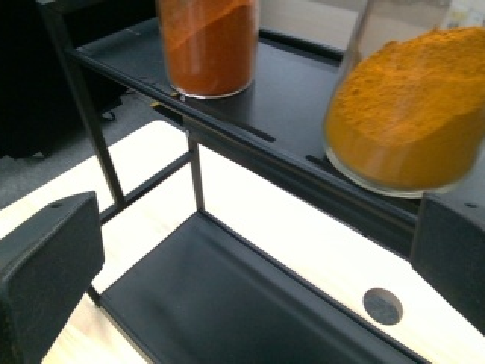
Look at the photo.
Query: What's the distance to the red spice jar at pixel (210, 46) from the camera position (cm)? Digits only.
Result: 18.4
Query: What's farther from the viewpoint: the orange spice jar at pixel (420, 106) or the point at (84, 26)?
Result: point at (84, 26)
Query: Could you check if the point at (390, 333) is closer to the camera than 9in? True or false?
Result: false
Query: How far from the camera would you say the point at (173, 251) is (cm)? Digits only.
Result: 44.3
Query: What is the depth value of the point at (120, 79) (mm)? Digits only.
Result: 214
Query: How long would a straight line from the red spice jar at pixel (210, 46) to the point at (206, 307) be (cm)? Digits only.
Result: 30.6
